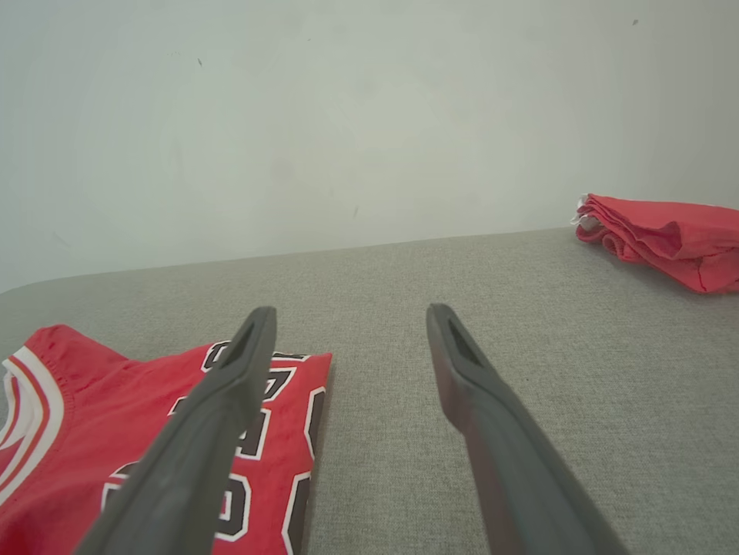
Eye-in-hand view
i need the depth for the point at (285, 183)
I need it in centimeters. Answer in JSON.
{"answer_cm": 62.7}
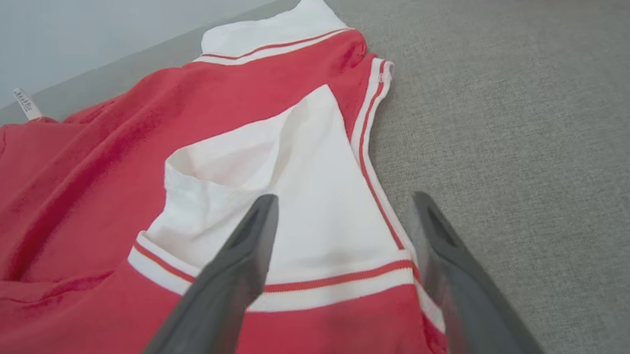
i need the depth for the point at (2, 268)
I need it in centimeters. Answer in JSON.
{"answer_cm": 24.9}
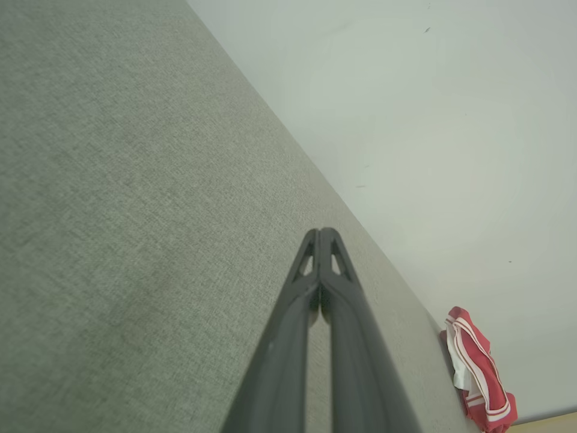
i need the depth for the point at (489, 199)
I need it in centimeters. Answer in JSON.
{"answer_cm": 60.8}
